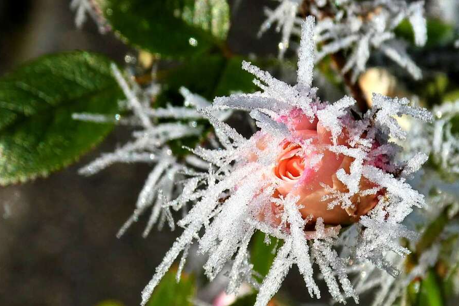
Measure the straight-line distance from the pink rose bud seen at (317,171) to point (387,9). About 11.4 cm apart.
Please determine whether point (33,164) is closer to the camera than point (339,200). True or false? False
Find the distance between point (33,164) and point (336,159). approx 13.1 cm
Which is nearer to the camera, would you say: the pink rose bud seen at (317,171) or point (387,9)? That's the pink rose bud seen at (317,171).
